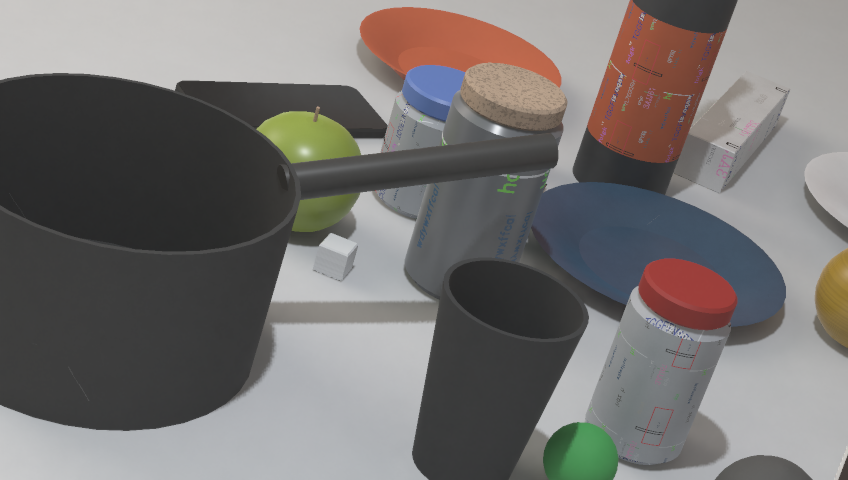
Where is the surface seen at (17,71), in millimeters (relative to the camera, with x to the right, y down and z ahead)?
(-297, -123, 1280)

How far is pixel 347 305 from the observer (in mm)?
1118

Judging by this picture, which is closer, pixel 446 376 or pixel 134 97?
pixel 446 376

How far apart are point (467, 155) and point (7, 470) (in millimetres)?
328

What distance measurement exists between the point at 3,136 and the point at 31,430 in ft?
0.640

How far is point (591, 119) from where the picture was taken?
135.6 cm

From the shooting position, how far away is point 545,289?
981 millimetres

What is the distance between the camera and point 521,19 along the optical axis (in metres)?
1.644

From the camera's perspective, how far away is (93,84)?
104.5cm

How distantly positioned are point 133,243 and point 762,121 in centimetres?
60.9

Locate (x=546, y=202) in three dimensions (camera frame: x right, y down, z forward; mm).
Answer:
(90, -28, 1284)

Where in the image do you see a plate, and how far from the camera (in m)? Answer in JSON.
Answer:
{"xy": [645, 231], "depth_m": 1.314}

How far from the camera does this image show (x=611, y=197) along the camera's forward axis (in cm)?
132.7

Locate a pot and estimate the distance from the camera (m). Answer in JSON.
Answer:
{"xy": [166, 194], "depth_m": 1.081}

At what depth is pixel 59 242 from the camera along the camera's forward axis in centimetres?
88.1

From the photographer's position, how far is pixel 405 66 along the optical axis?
1.465 m

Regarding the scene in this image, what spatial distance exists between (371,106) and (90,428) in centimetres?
49.6

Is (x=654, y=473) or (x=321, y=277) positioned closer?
(x=654, y=473)

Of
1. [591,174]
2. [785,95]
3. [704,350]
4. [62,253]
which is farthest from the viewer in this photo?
[785,95]
